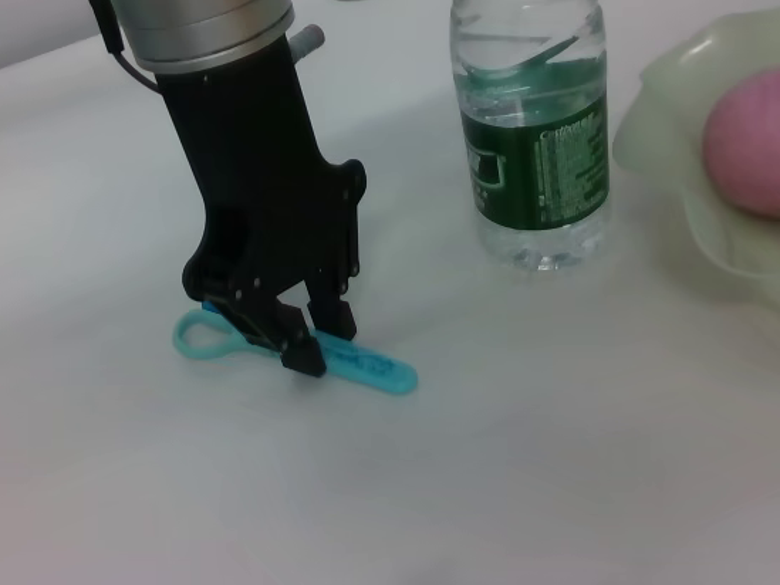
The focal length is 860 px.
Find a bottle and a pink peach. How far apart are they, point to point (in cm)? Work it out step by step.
Bottle: pixel (532, 145), depth ≈ 34.1 cm
Pink peach: pixel (750, 138), depth ≈ 35.4 cm
Offset in the image plane ≈ 9.1 cm
Depth offset = 35.4 − 34.1 = 1.3 cm
Straight-line distance = √(offset in the image plane² + depth offset²) = √(9.1² + 1.3²) = 9.2 cm
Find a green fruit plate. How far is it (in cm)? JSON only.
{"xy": [681, 188], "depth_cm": 33.6}
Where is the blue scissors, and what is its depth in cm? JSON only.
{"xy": [371, 367], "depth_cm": 35.9}
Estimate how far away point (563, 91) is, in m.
0.328
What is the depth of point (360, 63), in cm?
58.1
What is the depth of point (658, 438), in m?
0.311
